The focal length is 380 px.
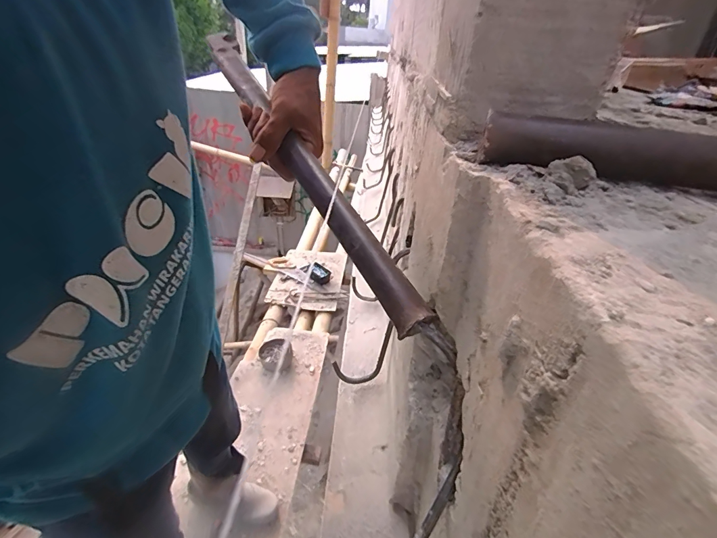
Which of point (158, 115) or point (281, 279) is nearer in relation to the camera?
point (158, 115)

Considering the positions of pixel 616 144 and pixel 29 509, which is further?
pixel 29 509

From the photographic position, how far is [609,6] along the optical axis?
24.1 centimetres

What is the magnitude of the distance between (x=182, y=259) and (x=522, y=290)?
0.240 meters

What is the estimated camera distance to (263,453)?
1250 mm

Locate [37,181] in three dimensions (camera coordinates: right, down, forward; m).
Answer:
(-0.144, -0.039, 0.171)

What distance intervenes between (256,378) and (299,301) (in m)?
0.527

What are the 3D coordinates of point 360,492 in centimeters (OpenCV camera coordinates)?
(0.2, 27.1, 45.8)

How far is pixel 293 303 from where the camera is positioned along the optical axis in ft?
6.292

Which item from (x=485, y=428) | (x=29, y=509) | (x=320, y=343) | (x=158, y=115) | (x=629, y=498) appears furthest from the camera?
(x=320, y=343)

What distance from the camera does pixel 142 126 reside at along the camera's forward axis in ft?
0.730

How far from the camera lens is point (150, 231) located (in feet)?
0.815

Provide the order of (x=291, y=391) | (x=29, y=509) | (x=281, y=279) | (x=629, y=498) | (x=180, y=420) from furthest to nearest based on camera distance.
1. (x=281, y=279)
2. (x=291, y=391)
3. (x=180, y=420)
4. (x=29, y=509)
5. (x=629, y=498)

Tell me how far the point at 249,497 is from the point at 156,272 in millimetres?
1100

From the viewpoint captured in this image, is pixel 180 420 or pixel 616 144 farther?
pixel 180 420

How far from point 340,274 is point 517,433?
198.2 cm

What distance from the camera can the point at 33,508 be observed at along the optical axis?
1.197 feet

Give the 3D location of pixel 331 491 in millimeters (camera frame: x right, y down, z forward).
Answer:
(-33, 278, 473)

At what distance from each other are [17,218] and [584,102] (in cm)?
34.5

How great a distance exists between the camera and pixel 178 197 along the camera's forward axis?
26.7 cm

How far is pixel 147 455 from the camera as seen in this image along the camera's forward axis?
423mm

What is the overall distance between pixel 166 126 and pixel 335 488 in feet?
1.458

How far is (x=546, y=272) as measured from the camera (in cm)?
14.2
